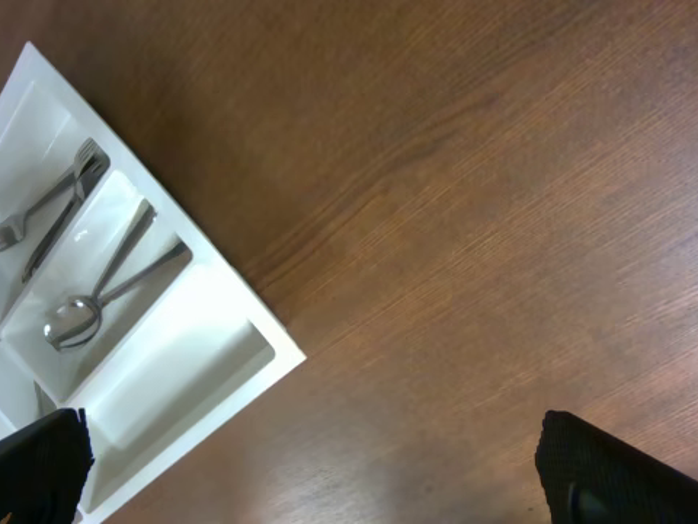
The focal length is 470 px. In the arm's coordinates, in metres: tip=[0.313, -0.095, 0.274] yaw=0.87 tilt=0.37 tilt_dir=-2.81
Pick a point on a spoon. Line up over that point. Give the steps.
Spoon: pixel (71, 328)
Going straight down, the gripper lands at: (430, 221)
Offset right in the image ~ -0.338 m
Offset up in the image ~ -0.122 m
Image right, in the arm's axes = (cos(yaw), sin(yaw)) = (cos(0.87), sin(0.87)) = (0.645, 0.764)
Image up, in the arm's axes = (-sin(yaw), cos(yaw)) = (-0.764, 0.645)
Move = offset right * image right + offset up * image up = -0.338 * (0.645, 0.764) + (-0.122) * (-0.764, 0.645) = (-0.125, -0.337) m
New position = tip + move = (0.313, -0.095) + (-0.125, -0.337) = (0.188, -0.432) m
Length of the move = sqrt((-0.125)**2 + (-0.337)**2) = 0.359 m
Lined up to begin with (within 0.02 m)? 0.359 >= 0.02, so no
